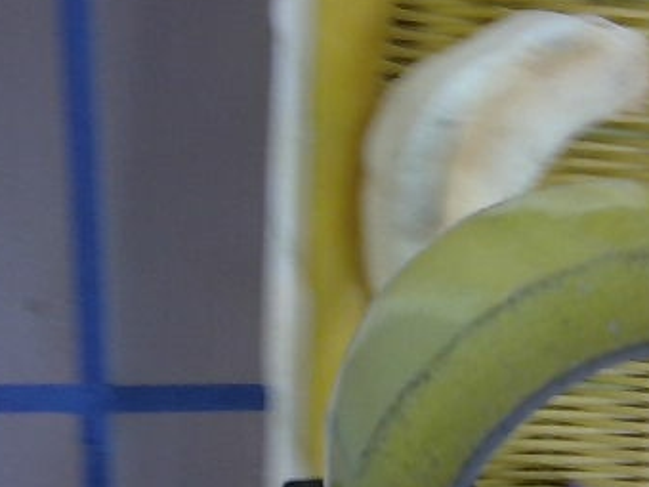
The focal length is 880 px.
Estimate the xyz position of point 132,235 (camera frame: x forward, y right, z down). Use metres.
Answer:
(0.288, -0.063, -0.003)

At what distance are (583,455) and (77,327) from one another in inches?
7.14

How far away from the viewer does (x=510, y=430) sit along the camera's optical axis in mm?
125

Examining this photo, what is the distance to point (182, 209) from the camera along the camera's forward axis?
288 mm

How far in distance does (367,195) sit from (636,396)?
133 mm

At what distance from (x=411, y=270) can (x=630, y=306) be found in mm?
43

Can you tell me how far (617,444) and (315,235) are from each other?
0.500 ft

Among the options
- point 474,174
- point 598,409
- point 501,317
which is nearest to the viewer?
point 501,317

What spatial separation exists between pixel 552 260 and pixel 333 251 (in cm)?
12.5

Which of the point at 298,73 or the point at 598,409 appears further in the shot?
the point at 598,409

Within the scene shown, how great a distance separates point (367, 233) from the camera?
0.847ft

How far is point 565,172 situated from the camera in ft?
0.952

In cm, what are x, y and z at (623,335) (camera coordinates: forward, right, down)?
(12.2, 4.1, 1.3)

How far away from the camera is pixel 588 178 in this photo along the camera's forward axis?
0.292 meters

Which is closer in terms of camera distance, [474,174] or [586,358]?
[586,358]

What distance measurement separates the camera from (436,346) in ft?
0.413

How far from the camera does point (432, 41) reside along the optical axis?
0.275 meters

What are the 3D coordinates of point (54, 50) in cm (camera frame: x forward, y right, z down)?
(27.2, -8.4, -6.0)

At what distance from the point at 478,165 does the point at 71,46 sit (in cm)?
13.1

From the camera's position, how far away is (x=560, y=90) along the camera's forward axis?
242 millimetres

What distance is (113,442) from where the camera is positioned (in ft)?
0.992

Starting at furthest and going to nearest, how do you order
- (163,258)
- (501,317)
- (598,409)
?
(598,409) → (163,258) → (501,317)

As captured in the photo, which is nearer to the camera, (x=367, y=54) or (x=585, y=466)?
(x=367, y=54)
